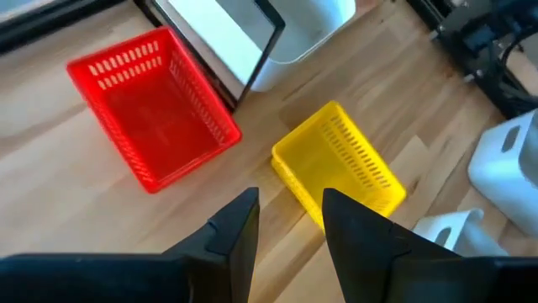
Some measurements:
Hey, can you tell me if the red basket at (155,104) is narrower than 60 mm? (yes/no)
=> no
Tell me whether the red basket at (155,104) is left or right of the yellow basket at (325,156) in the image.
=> left
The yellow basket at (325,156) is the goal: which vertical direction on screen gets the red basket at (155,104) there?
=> down
